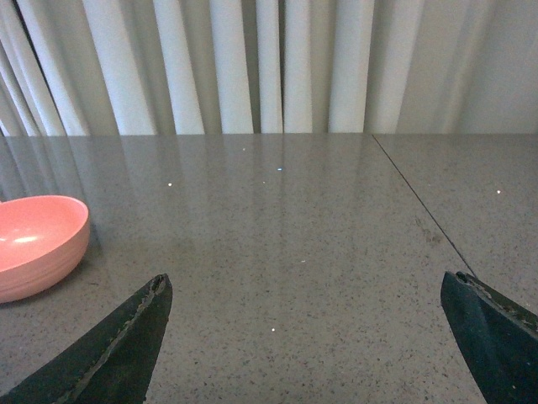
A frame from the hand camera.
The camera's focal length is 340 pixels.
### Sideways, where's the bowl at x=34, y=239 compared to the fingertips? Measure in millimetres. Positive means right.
-278

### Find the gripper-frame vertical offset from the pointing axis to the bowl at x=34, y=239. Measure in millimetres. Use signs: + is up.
-154

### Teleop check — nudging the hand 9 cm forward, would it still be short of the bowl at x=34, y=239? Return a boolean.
True

